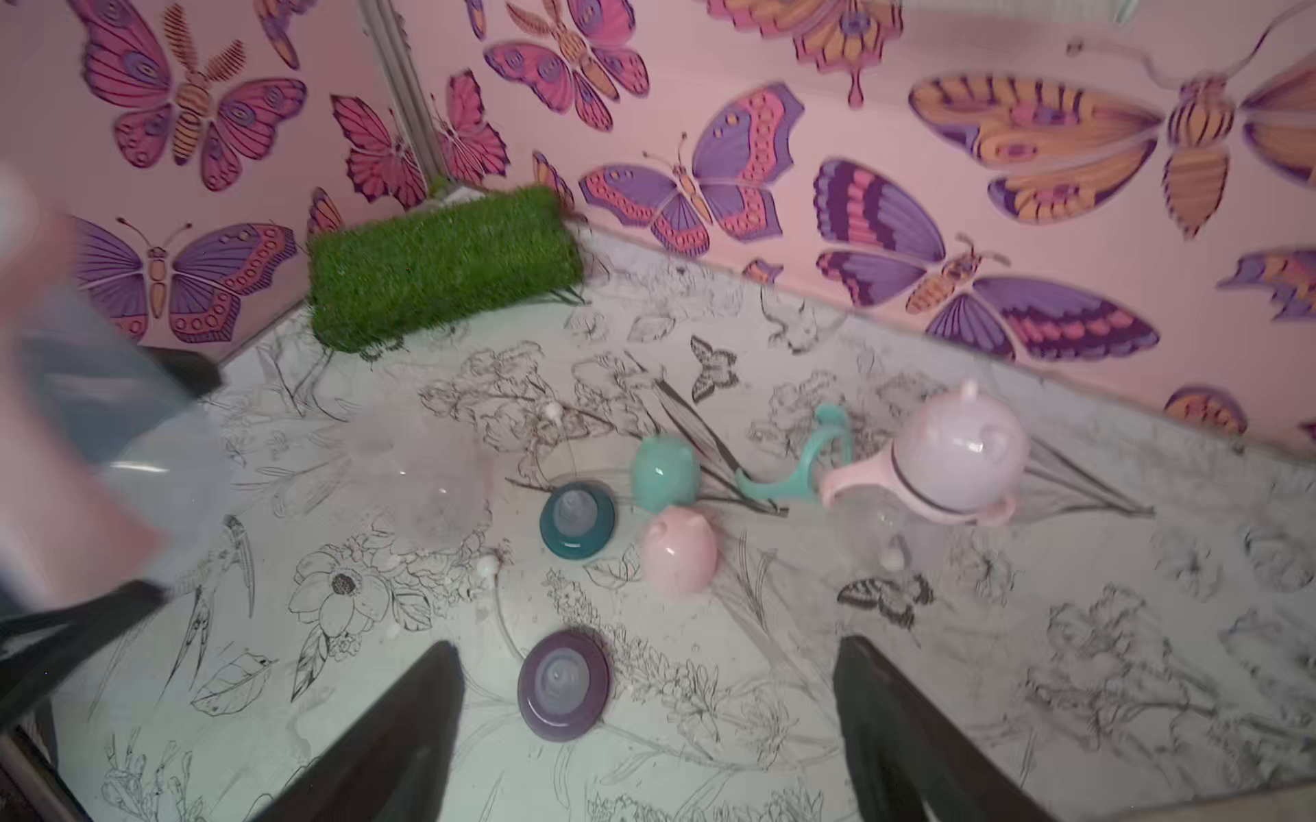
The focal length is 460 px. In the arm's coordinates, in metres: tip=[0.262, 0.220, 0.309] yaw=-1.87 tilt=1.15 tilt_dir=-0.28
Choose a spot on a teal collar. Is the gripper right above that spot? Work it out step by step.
Teal collar: pixel (577, 518)
Where the gripper would land: (665, 767)
Error right in the image ≈ -0.074 m
Error up in the image ≈ 0.161 m
Image right, in the arm's axes = (cos(yaw), sin(yaw)) = (cos(-1.87), sin(-1.87)) = (-0.295, -0.956)
Image up, in the arm's axes = (-sin(yaw), cos(yaw)) = (0.956, -0.295)
Move = error right × image right + error up × image up = -0.074 × (-0.295, -0.956) + 0.161 × (0.956, -0.295) = (0.176, 0.023) m
Goal = tip + move = (0.262, 0.220) + (0.176, 0.023) = (0.438, 0.243) m
Length of the move = √(0.176² + 0.023²) = 0.177 m
Lined up (within 0.02 m)? 0.177 ≥ 0.02, so no
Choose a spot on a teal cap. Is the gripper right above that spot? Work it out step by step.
Teal cap: pixel (666, 474)
Where the gripper would land: (665, 767)
Error right in the image ≈ 0.006 m
Error up in the image ≈ 0.195 m
Image right, in the arm's axes = (cos(yaw), sin(yaw)) = (cos(-1.87), sin(-1.87)) = (-0.295, -0.956)
Image up, in the arm's axes = (-sin(yaw), cos(yaw)) = (0.956, -0.295)
Move = error right × image right + error up × image up = 0.006 × (-0.295, -0.956) + 0.195 × (0.956, -0.295) = (0.185, -0.063) m
Goal = tip + move = (0.262, 0.220) + (0.185, -0.063) = (0.447, 0.157) m
Length of the move = √(0.185² + (-0.063)²) = 0.195 m
Lined up (within 0.02 m)? 0.195 ≥ 0.02, so no
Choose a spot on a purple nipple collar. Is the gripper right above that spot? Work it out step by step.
Purple nipple collar: pixel (563, 686)
Where the gripper would land: (665, 767)
Error right in the image ≈ -0.072 m
Error up in the image ≈ 0.041 m
Image right, in the arm's axes = (cos(yaw), sin(yaw)) = (cos(-1.87), sin(-1.87)) = (-0.295, -0.956)
Image up, in the arm's axes = (-sin(yaw), cos(yaw)) = (0.956, -0.295)
Move = error right × image right + error up × image up = -0.072 × (-0.295, -0.956) + 0.041 × (0.956, -0.295) = (0.060, 0.057) m
Goal = tip + move = (0.262, 0.220) + (0.060, 0.057) = (0.322, 0.277) m
Length of the move = √(0.060² + 0.057²) = 0.083 m
Lined up (within 0.02 m)? 0.083 ≥ 0.02, so no
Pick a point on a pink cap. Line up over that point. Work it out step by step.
Pink cap: pixel (954, 457)
Where the gripper would land: (665, 767)
Error right in the image ≈ 0.177 m
Error up in the image ≈ 0.131 m
Image right, in the arm's axes = (cos(yaw), sin(yaw)) = (cos(-1.87), sin(-1.87)) = (-0.295, -0.956)
Image up, in the arm's axes = (-sin(yaw), cos(yaw)) = (0.956, -0.295)
Move = error right × image right + error up × image up = 0.177 × (-0.295, -0.956) + 0.131 × (0.956, -0.295) = (0.073, -0.208) m
Goal = tip + move = (0.262, 0.220) + (0.073, -0.208) = (0.335, 0.012) m
Length of the move = √(0.073² + (-0.208)²) = 0.220 m
Lined up to begin with (within 0.02 m)? 0.220 ≥ 0.02, so no
